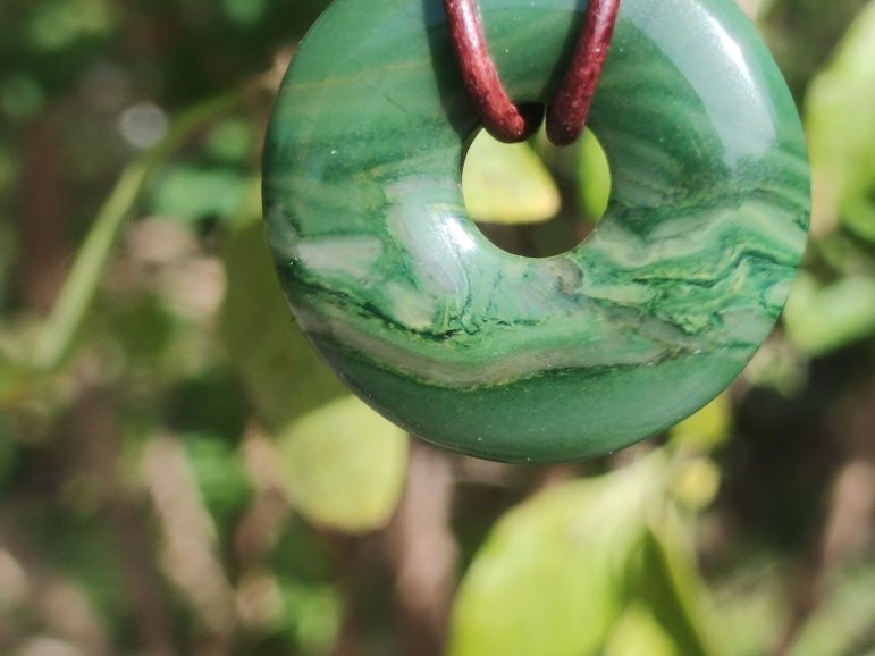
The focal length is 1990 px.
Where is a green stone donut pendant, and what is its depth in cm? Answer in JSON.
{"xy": [494, 301], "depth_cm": 15.1}
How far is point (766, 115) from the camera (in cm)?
15.3
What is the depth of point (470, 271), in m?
0.15
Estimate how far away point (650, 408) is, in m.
0.15
